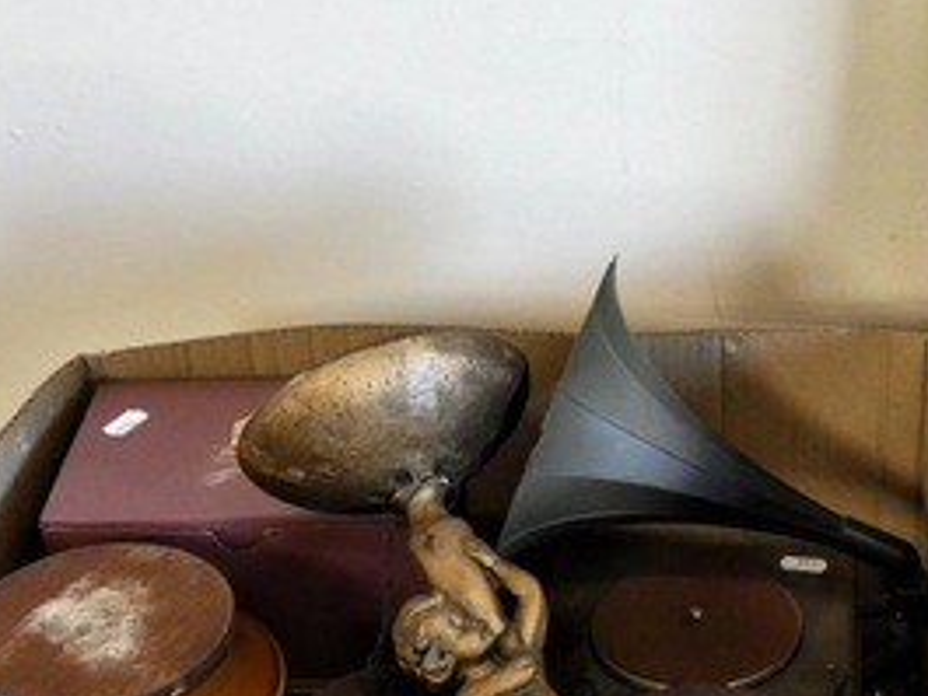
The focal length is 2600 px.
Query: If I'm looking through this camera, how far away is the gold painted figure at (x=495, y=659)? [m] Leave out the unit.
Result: 1.21
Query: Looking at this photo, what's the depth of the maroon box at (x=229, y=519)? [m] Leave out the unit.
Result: 1.30
